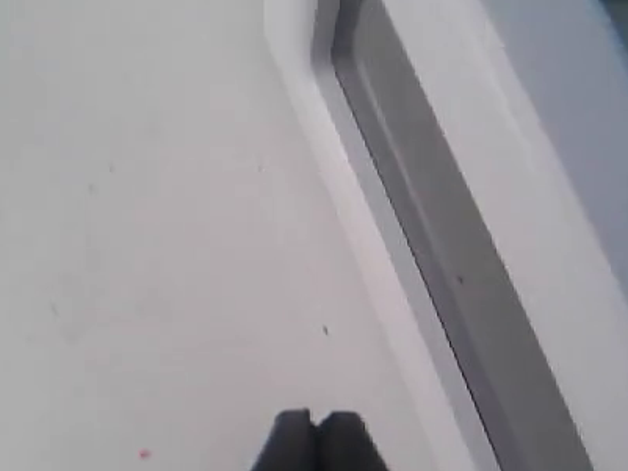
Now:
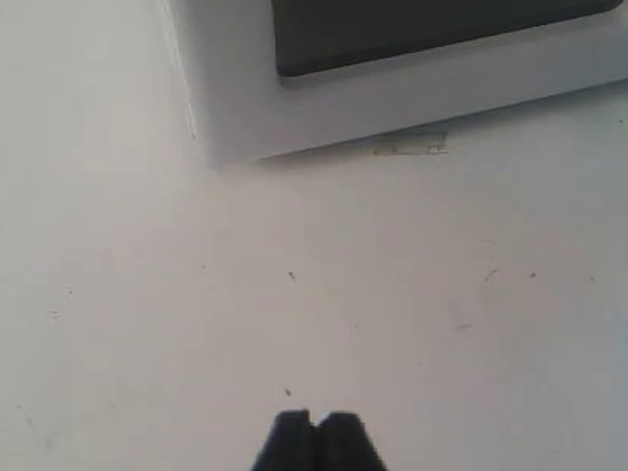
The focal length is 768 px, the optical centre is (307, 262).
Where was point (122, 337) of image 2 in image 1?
[161, 231]
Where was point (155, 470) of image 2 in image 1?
[178, 386]
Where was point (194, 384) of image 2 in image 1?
[230, 301]
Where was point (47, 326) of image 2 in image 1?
[81, 201]
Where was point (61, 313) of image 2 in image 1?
[98, 189]
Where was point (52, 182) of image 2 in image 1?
[100, 17]
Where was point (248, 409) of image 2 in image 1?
[280, 340]
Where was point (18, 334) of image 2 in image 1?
[49, 204]
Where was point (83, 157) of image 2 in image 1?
out of view
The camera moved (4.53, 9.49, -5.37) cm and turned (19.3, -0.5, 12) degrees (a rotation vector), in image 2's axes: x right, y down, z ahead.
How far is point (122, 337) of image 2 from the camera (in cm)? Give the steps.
In image 1: (161, 231)
Lens distortion: small
Without the rotation = (161, 231) rotated by (-19.3, 0.5, -12) degrees = (185, 527)
Parallax in y = 527 - 337 = 190 px
Pixels from centre = 527 - 262 = 265 px
Depth = (focal length · move down - pixels from centre · move ahead) / parallax = (768 · 9.49 - 265 · (-5.37)) / 190 = (7288.32 - (-1423.05)) / 190 = 8711.37 / 190 = 45.8 cm
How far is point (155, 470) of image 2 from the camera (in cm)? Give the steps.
In image 1: (178, 386)
Lens distortion: small
Without the rotation = (178, 386) rotated by (-19.3, 0.5, -12) degrees = (230, 704)
Parallax in y = 704 - 470 = 234 px
Pixels from centre = 704 - 262 = 442 px
Depth = (focal length · move down - pixels from centre · move ahead) / parallax = (768 · 9.49 - 442 · (-5.37)) / 234 = (7288.32 - (-2373.54)) / 234 = 9661.86 / 234 = 41.3 cm
